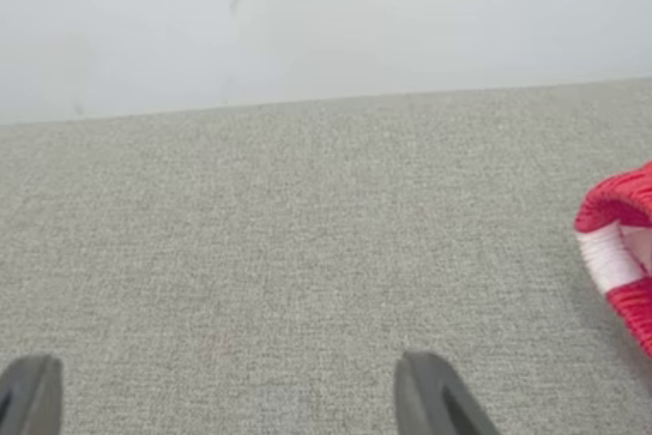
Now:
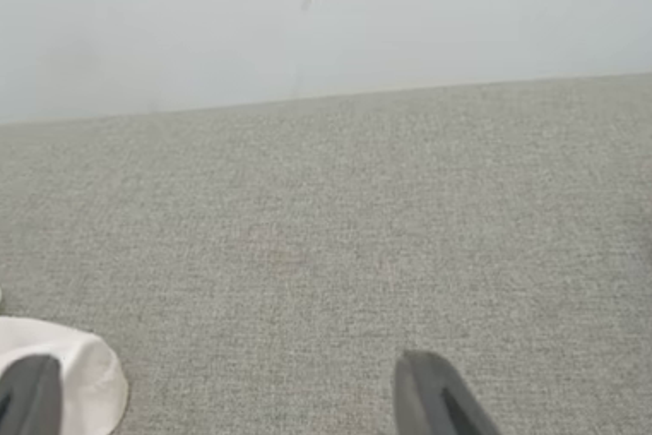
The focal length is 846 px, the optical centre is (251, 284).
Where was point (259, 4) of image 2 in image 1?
[186, 3]
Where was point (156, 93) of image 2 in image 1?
[81, 95]
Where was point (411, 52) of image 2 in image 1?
[344, 55]
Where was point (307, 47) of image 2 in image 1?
[237, 48]
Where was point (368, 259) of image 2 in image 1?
[276, 295]
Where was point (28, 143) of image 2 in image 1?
out of view
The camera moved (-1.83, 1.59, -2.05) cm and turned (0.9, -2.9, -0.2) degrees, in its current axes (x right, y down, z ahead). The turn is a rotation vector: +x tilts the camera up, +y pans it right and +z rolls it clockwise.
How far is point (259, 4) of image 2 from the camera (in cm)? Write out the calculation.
Match in image 1: (186, 3)
Lens distortion: small
Corrected for the turn = (186, 3) rotated by (-0.9, 2.9, 0.2) degrees = (230, 18)
Disparity in x = 230 - 259 = -29 px
Pixels from centre = 230 - 251 = -21 px
Depth = (focal length * move right - pixels from centre * move ahead) / disparity = (846 * (-1.83) - (-21) * (-2.05)) / (-29) = (-1548.18 - 43.05) / (-29) = -1591.23 / (-29) = 54.9 cm
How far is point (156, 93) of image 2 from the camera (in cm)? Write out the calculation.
Match in image 1: (81, 95)
Lens distortion: small
Corrected for the turn = (81, 95) rotated by (-0.9, 2.9, 0.2) degrees = (126, 110)
Disparity in x = 126 - 156 = -30 px
Pixels from centre = 126 - 251 = -125 px
Depth = (focal length * move right - pixels from centre * move ahead) / disparity = (846 * (-1.83) - (-125) * (-2.05)) / (-30) = (-1548.18 - 256.25) / (-30) = -1804.43 / (-30) = 60.1 cm
